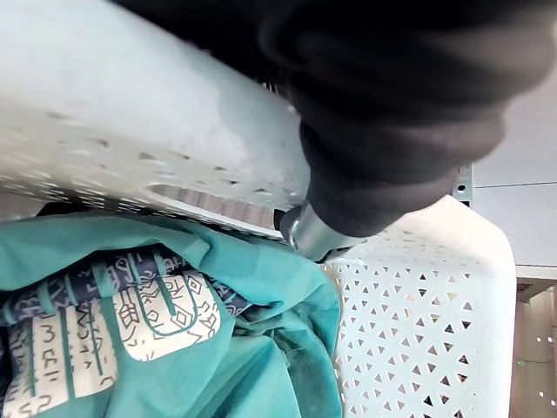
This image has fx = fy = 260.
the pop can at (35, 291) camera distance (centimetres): Pop can not visible
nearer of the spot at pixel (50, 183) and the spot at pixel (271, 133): spot at pixel (271, 133)
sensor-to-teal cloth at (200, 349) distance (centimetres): 11.8
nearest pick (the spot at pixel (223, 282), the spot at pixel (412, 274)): spot at pixel (223, 282)
